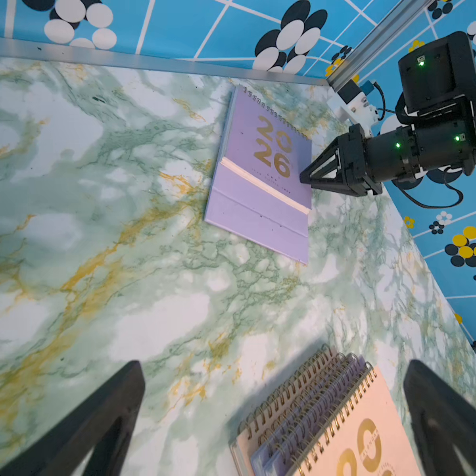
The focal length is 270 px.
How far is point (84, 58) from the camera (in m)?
0.27
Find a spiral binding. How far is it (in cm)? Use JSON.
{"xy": [252, 95], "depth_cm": 42.0}
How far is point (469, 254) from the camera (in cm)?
64.2
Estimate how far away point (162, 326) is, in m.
0.22
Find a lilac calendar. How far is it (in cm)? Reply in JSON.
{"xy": [260, 200], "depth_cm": 34.8}
